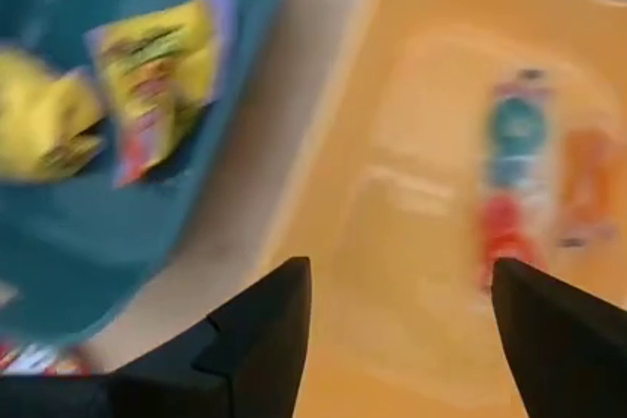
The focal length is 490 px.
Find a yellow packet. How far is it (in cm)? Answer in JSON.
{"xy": [24, 145], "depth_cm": 21.2}
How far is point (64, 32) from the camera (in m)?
0.241
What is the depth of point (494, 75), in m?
0.239
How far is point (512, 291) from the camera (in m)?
0.093
